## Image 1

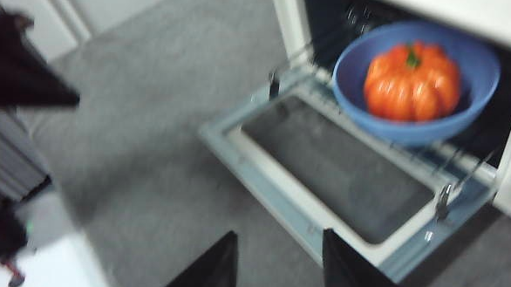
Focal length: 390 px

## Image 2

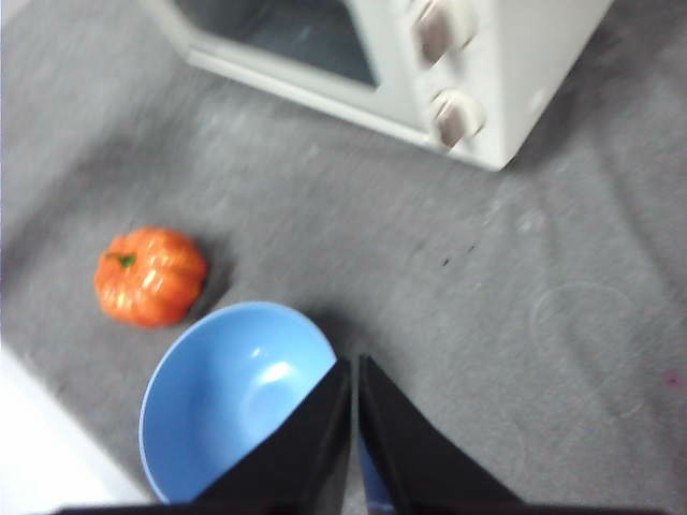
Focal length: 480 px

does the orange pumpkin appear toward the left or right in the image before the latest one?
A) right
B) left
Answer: A
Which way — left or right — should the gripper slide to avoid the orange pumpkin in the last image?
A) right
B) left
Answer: A
